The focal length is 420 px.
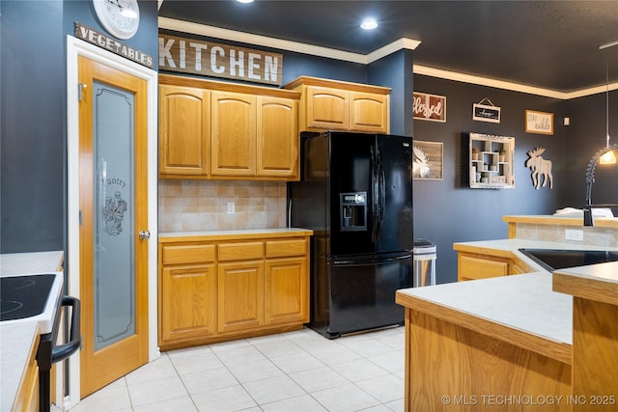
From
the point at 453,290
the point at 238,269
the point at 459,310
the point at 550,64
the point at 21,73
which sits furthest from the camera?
the point at 550,64

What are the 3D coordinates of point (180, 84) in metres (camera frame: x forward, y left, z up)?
(3.50, 1.07, 1.01)

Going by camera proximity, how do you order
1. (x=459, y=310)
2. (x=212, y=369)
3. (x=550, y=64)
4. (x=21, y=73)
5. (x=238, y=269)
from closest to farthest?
(x=459, y=310), (x=21, y=73), (x=212, y=369), (x=238, y=269), (x=550, y=64)

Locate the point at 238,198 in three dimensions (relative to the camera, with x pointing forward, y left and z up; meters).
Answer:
(4.08, 0.69, 0.07)

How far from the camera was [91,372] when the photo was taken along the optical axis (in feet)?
8.44

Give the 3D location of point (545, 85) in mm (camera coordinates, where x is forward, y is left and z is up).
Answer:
(5938, -3332, 1704)

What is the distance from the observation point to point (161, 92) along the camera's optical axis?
135 inches

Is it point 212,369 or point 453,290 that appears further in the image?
point 212,369

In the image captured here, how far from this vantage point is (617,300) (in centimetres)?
72

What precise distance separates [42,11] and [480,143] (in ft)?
16.2

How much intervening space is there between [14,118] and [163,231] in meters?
1.60

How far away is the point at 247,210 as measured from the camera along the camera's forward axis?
412 centimetres

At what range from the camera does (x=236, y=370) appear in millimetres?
2953

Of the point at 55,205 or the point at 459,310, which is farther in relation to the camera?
the point at 55,205

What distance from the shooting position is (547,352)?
38.5 inches

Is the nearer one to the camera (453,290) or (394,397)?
(453,290)

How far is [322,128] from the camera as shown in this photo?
4.04m

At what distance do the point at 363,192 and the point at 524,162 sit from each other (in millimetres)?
3523

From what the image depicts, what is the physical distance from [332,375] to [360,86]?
271 centimetres

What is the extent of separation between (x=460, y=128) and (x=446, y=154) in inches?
16.9

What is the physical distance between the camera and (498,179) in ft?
18.4

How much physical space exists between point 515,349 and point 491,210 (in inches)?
194

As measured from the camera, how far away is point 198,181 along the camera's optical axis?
3.90 m
